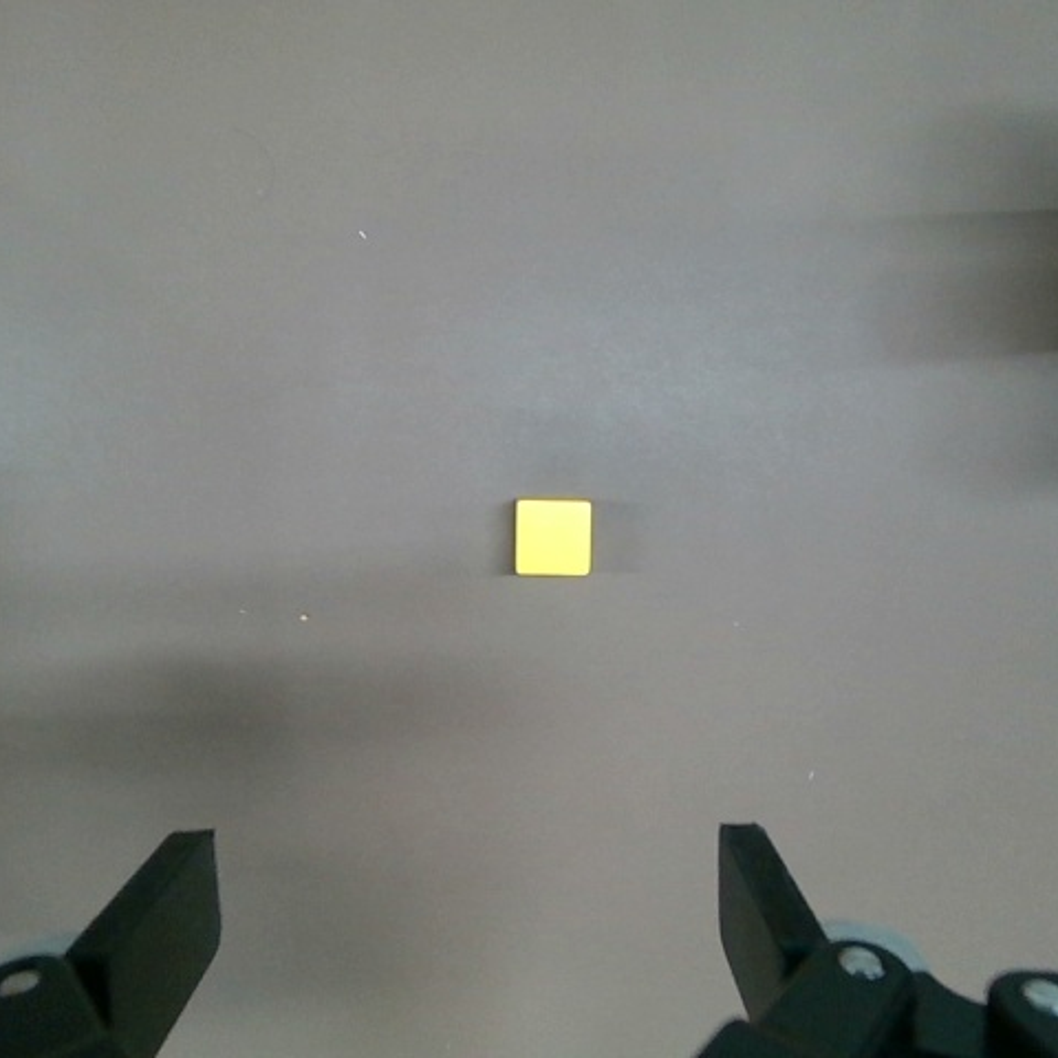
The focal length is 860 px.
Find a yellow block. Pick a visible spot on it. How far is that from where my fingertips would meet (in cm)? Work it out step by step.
Where the fingertips would meet: pixel (469, 843), depth ≈ 16.4 cm
Yellow block: pixel (554, 536), depth ≈ 56.5 cm
Ahead = object depth − fingertip depth = 56.5 − 16.4 = 40.1 cm
Right of the fingertips ≈ 3.0 cm
Down from the fingertips ≈ -5.7 cm
Total distance = √(ahead² + right² + down²) = √(40.1² + 3.0² + (-5.7)²) = 40.6 cm
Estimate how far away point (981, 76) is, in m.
0.587
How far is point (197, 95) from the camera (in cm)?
58.6
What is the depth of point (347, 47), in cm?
58.4
